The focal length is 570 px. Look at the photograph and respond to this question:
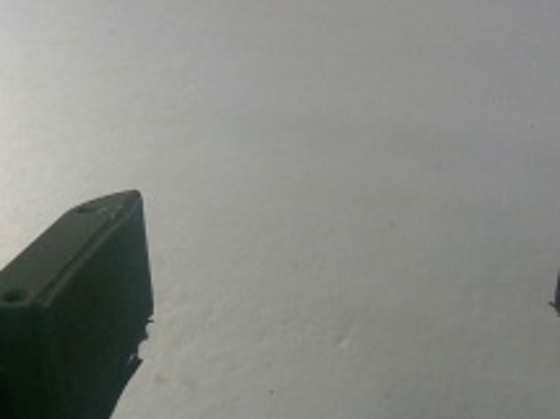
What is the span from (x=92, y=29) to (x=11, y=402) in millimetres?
172

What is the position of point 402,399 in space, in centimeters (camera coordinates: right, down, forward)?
(3.0, 4.7, 13.7)

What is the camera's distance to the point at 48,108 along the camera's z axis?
0.193m

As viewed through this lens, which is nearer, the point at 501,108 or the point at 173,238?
the point at 173,238

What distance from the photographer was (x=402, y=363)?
0.465 ft

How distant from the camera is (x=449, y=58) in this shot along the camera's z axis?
199mm

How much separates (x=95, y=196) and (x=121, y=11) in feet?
0.271

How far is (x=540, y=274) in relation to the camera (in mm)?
153

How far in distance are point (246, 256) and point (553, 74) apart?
0.126m

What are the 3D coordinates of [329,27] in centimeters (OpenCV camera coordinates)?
(1.8, -6.7, 20.8)

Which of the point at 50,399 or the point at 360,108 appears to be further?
the point at 360,108

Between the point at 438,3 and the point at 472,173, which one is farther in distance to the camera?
the point at 438,3

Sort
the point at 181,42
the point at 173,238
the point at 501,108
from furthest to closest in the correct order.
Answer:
1. the point at 181,42
2. the point at 501,108
3. the point at 173,238

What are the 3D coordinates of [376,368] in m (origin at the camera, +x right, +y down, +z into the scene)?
(0.025, 0.040, 0.142)

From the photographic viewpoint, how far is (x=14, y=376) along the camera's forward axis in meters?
0.069

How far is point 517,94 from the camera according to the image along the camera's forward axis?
0.620ft

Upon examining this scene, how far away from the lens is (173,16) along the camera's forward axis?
0.704ft

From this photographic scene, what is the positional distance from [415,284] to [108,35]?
0.142 metres

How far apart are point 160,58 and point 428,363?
0.136m

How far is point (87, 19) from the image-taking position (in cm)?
21.6

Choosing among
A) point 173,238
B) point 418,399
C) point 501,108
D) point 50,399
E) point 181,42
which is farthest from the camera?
point 181,42

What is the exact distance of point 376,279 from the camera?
0.508 feet

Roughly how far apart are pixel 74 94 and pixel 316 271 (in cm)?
10.4
